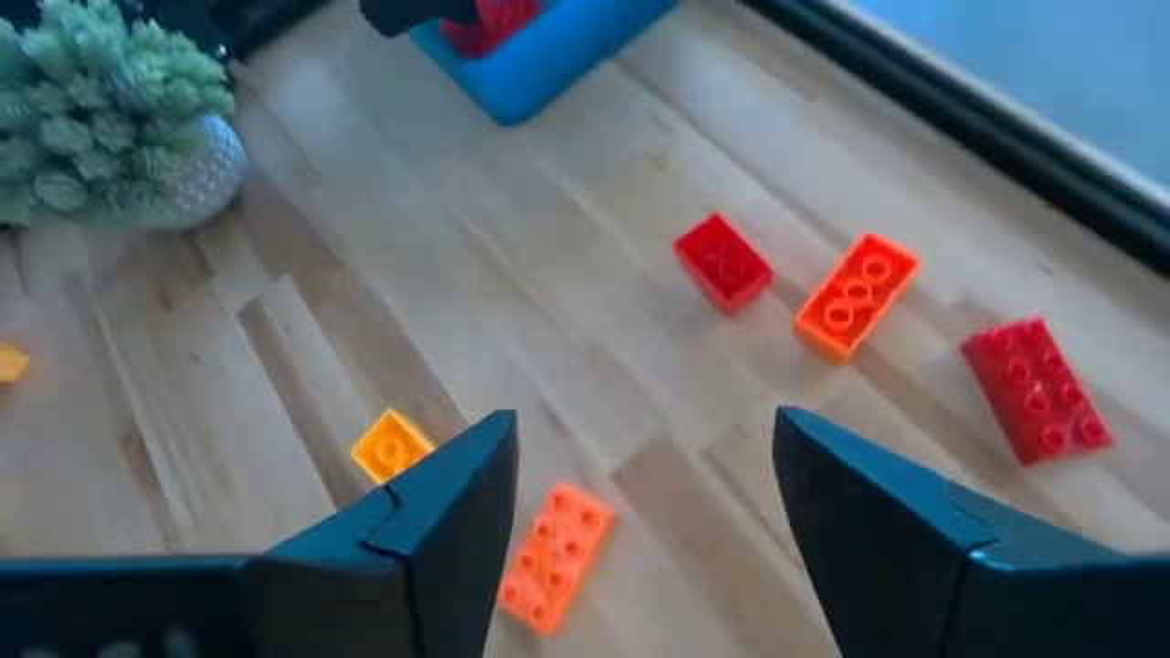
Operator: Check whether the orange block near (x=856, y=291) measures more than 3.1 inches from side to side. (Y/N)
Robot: N
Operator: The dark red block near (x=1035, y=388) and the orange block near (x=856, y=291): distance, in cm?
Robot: 8.9 centimetres
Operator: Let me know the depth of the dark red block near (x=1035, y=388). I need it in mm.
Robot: 270 millimetres
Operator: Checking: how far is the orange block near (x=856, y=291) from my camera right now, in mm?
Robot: 303 millimetres
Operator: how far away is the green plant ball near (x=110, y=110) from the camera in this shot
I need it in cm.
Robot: 33.5 centimetres
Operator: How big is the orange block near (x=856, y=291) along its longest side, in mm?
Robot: 68 millimetres
